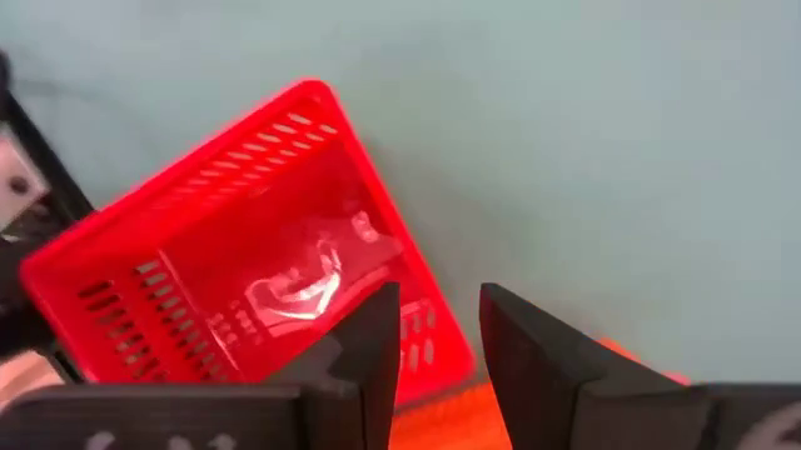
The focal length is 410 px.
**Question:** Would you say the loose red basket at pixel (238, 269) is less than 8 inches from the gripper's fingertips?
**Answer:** yes

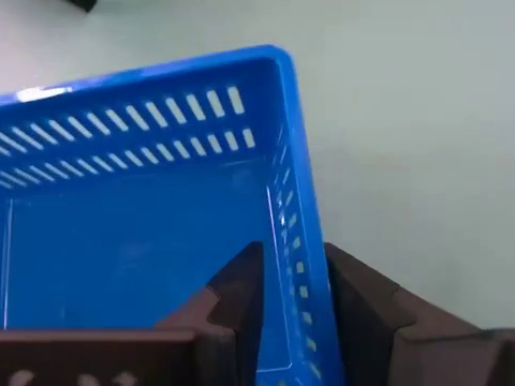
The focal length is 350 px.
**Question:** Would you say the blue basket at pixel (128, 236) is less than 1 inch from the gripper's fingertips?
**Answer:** no

